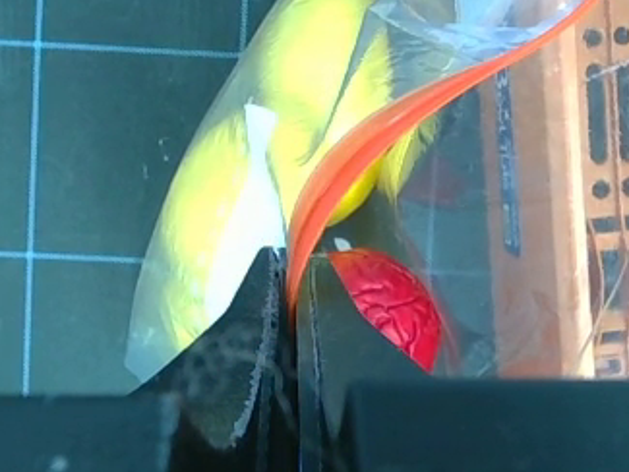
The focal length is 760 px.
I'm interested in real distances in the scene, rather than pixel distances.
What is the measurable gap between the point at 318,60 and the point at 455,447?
11.37 inches

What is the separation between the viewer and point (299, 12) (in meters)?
0.317

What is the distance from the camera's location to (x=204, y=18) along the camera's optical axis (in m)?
0.379

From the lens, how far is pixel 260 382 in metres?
0.086

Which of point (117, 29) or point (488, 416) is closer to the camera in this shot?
point (488, 416)

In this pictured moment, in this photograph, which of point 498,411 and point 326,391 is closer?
point 498,411

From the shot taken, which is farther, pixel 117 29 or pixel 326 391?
pixel 117 29

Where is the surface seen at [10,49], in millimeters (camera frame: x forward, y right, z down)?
(376, -154, -94)

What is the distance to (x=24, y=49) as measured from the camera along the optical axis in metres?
0.376

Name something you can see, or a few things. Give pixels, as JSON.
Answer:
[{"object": "zipper", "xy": [359, 149]}]

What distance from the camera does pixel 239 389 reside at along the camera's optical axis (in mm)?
82

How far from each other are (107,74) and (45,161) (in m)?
0.055

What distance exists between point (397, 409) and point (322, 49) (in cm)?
28.9

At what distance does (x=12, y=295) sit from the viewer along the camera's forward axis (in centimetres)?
39.4

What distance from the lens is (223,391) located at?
0.082 m

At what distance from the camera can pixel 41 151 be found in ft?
1.260

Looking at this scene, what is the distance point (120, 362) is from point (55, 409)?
0.383 meters

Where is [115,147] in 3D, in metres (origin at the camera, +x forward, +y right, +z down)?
(0.386, -0.102, -0.045)
